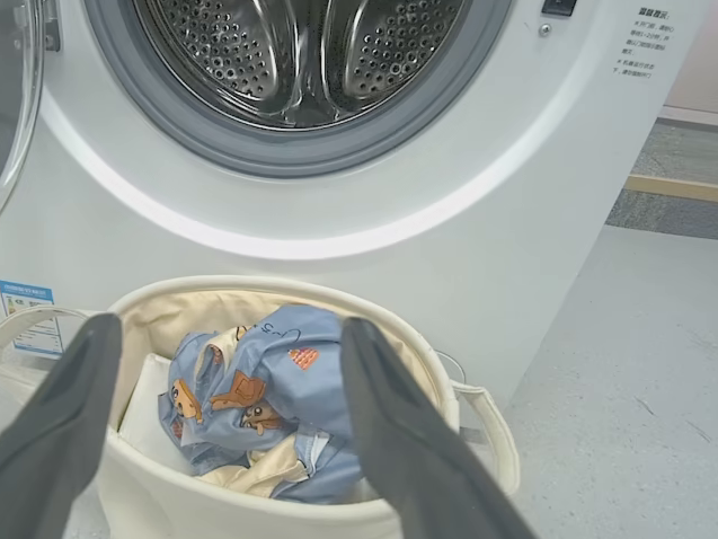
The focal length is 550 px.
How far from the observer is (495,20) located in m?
0.446

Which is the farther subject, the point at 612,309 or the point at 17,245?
the point at 612,309

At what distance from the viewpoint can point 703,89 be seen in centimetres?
147.4

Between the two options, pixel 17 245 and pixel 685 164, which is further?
pixel 685 164

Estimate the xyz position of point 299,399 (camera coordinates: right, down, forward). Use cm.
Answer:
(-4.7, 10.3, 43.8)

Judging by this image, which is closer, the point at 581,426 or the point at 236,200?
the point at 236,200

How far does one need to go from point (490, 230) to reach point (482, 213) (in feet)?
0.070

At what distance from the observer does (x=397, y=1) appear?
2.582 feet

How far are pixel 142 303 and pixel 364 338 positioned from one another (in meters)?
0.480

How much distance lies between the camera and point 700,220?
51.65 inches

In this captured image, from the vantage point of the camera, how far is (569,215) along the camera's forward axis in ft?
1.739

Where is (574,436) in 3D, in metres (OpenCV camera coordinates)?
(0.272, 0.217, 0.778)

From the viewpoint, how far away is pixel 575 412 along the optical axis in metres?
0.813

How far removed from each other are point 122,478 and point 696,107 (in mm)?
1581

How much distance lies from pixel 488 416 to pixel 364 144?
11.11 inches

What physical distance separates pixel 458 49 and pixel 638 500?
572 millimetres

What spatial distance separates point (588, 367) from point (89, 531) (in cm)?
72.1

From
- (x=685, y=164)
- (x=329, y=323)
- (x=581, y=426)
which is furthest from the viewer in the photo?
(x=685, y=164)

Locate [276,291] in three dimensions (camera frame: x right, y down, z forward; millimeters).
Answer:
(-85, 24, 574)

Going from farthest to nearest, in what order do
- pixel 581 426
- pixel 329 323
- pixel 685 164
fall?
pixel 685 164, pixel 581 426, pixel 329 323

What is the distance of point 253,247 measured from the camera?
56.2cm

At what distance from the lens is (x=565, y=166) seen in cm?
50.1

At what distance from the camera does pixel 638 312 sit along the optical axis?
1035 mm
